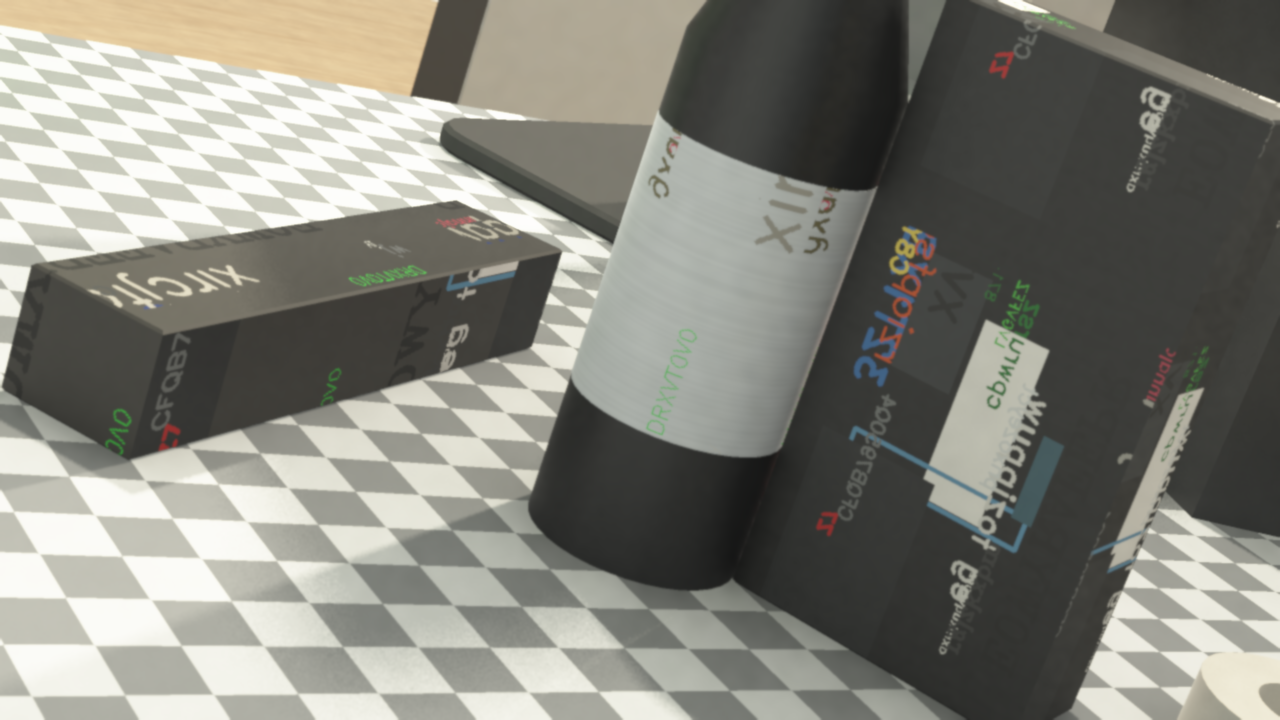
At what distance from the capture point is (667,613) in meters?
0.57

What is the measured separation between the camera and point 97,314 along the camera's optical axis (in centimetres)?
54.7

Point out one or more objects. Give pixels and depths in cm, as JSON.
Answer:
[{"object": "box", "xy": [271, 321], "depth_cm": 58.0}]

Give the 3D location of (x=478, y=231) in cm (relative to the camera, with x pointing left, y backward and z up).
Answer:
(5.2, -70.6, 4.1)

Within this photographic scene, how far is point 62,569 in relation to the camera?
48.8 cm

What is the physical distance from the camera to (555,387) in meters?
0.70

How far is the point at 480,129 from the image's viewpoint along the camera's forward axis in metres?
0.95

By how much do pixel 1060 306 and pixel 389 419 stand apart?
19.9cm

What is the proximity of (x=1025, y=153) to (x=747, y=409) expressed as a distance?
0.314 feet

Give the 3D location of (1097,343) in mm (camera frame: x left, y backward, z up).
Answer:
(-111, -537, 4)

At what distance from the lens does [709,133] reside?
54.8cm

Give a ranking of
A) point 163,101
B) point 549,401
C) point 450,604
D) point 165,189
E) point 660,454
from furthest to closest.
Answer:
1. point 163,101
2. point 165,189
3. point 549,401
4. point 660,454
5. point 450,604

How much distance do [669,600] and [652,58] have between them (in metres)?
1.37

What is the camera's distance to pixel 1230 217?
51.6 centimetres

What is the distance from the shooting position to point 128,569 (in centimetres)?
49.7

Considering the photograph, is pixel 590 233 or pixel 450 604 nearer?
pixel 450 604

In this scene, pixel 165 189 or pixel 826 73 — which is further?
pixel 165 189

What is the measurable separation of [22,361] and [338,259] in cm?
10.6
